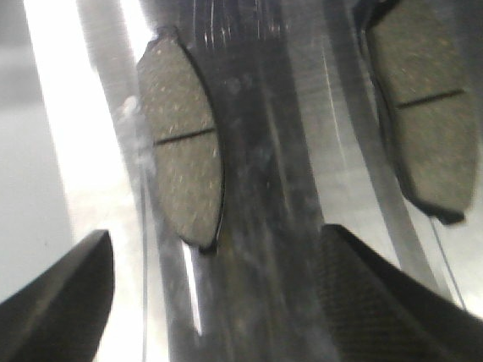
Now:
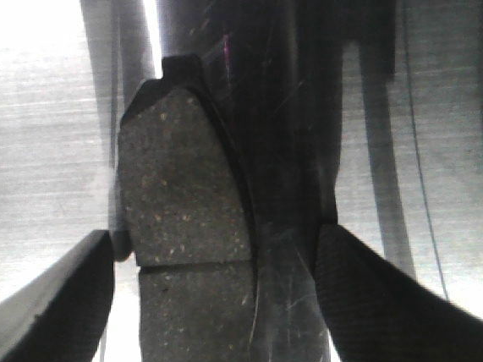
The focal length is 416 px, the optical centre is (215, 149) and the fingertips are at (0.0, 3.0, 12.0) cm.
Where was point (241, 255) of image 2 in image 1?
[209, 125]
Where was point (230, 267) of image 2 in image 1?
[204, 134]
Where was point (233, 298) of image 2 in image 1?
[208, 153]
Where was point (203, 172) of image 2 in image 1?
[183, 79]
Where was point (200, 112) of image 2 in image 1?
[178, 47]
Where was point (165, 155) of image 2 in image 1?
[161, 73]
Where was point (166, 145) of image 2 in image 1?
[161, 67]
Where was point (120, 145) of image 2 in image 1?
[138, 71]
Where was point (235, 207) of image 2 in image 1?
[202, 97]
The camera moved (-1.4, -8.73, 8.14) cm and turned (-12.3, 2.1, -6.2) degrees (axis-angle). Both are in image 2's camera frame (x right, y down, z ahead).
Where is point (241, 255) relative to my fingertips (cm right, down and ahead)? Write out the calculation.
Match in image 1: (209, 125)
Lens distortion: small
Without the rotation = (209, 125) rotated by (12.3, -2.1, 6.2) degrees = (201, 32)
Disparity in y = 32 - 255 = -223 px
Pixels from centre = 32 - 149 = -117 px
Depth = (focal length × move down - pixels from centre × move ahead) / disparity = (416 × (-8.73) - (-117) × 8.14) / (-223) = (-3631.68 - (-952.38)) / (-223) = -2679.3 / (-223) = 12.0 cm
Right of the camera = (x - centre x) × depth / focal length = (241 - 215) × 12.0 / 416 = 0.8 cm
Down from the camera = (y - centre y) × depth / focal length = (255 - 149) × 12.0 / 416 = 3.1 cm
Offset = (right, down, depth) - fingertips = (0.8, 3.1, 12.0) - (0.0, 3.0, 12.0) = (0.8, 0.1, 0.0) cm
Between the fingers? yes
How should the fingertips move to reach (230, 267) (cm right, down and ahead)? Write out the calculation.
Match in image 1: (204, 134)
Lens distortion: small
Without the rotation = (204, 134) rotated by (12.3, -2.1, 6.2) degrees = (195, 41)
Disparity in y = 41 - 267 = -226 px
Pixels from centre = 41 - 149 = -108 px
Depth = (focal length × move down - pixels from centre × move ahead) / disparity = (416 × (-8.73) - (-108) × 8.14) / (-226) = (-3631.68 - (-879.12)) / (-226) = -2752.56 / (-226) = 12.2 cm
Right of the camera = (x - centre x) × depth / focal length = (230 - 215) × 12.2 / 416 = 0.4 cm
Down from the camera = (y - centre y) × depth / focal length = (267 - 149) × 12.2 / 416 = 3.5 cm
Offset = (right, down, depth) - fingertips = (0.4, 3.5, 12.2) - (0.0, 3.0, 12.0) = (0.4, 0.5, 0.2) cm
Between the fingers? yes
